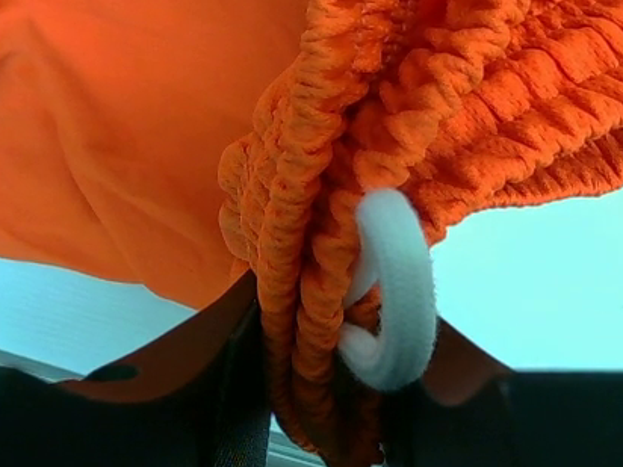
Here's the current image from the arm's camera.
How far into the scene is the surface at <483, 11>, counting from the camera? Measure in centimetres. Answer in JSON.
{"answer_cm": 8.9}
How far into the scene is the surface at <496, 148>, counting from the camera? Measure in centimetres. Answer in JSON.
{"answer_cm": 9.4}
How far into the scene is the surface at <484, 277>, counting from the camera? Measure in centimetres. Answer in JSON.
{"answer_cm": 33.3}
